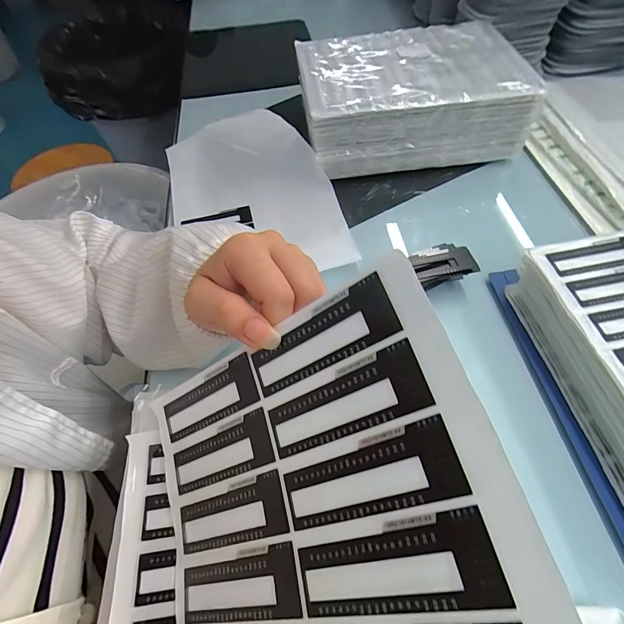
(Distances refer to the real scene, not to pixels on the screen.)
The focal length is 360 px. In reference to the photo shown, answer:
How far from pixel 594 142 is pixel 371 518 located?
1.737ft

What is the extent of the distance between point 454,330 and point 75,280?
0.348 metres

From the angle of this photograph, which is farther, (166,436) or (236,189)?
(236,189)

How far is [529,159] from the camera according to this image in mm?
462

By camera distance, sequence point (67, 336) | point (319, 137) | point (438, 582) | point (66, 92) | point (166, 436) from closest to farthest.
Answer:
point (438, 582) → point (166, 436) → point (67, 336) → point (319, 137) → point (66, 92)

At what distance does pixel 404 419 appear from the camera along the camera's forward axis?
146 millimetres

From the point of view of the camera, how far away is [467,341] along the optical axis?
0.374m

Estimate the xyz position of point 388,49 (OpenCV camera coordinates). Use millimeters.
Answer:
(100, -344, 468)

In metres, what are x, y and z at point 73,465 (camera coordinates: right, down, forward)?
(-0.178, 0.114, 0.266)

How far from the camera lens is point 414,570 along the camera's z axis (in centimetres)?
13.2

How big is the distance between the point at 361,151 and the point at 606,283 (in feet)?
0.949

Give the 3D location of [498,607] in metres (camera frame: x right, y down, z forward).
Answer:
(0.060, 0.095, 0.114)

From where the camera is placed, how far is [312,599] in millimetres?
155

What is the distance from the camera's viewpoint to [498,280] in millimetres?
374

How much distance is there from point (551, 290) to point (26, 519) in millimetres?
431

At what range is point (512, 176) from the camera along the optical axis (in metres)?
0.479

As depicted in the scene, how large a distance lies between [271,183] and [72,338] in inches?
12.24

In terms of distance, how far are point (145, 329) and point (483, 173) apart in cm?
45.0

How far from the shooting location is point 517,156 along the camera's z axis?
0.459 m

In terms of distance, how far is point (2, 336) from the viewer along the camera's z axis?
0.776 feet

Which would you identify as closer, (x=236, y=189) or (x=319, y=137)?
(x=319, y=137)

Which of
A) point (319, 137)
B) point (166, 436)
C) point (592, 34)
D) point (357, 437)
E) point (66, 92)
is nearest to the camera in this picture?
point (357, 437)

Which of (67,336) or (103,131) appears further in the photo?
(103,131)
